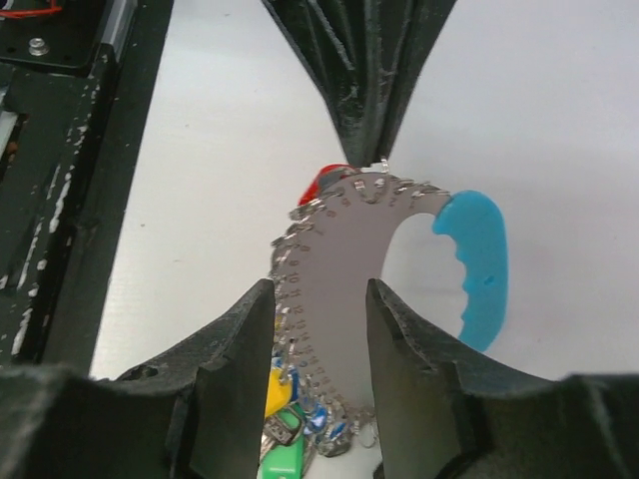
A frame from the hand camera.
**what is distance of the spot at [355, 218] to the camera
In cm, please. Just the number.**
18.1

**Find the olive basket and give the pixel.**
not in view

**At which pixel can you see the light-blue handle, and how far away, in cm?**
[477, 259], 21.0 cm

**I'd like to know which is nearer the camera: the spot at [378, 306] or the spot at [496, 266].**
spot at [378, 306]

